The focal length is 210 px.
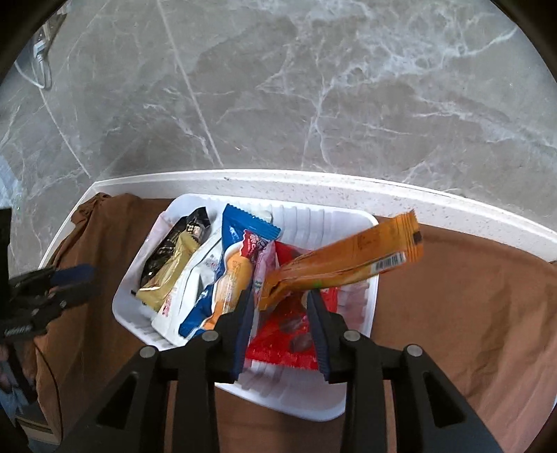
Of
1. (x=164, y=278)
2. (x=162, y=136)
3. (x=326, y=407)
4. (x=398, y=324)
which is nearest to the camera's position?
(x=326, y=407)

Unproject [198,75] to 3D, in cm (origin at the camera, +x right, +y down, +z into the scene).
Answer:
(-7.8, -15.8, 14.8)

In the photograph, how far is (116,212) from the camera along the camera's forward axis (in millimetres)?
338

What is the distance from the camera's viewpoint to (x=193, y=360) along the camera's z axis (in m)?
0.063

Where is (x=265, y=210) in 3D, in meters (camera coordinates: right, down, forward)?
(-0.017, -0.034, 0.247)

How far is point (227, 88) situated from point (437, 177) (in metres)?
0.219

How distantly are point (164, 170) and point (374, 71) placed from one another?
0.309 meters

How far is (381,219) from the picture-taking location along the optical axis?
210 mm

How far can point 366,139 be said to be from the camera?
6.43 inches

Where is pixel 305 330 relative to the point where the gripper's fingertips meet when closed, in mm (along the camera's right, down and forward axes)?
(17, 26, 9)

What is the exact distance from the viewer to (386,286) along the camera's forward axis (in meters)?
0.185

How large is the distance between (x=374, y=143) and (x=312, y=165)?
0.068 metres

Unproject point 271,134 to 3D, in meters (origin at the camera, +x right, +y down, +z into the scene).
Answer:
(-0.008, -0.104, 0.191)

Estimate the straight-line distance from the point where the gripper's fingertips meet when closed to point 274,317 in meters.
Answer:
0.026

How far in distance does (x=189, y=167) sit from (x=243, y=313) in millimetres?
239

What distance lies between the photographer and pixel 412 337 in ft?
0.498

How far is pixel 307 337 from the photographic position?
0.455 ft

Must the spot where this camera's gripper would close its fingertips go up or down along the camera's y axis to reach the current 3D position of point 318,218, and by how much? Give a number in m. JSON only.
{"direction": "up", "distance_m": 0.060}

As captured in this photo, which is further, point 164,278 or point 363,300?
point 164,278

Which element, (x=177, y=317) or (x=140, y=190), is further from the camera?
(x=140, y=190)

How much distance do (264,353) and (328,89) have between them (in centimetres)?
20.8

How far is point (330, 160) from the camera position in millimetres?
196

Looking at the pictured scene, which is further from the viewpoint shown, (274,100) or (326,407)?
(274,100)

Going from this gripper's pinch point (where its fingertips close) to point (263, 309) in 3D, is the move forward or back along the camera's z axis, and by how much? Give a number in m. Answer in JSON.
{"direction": "forward", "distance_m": 0.024}

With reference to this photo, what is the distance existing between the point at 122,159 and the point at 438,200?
47.8 centimetres

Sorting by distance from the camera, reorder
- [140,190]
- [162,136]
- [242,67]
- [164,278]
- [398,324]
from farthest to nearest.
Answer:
[140,190] → [162,136] → [164,278] → [398,324] → [242,67]

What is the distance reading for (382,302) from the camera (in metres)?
0.178
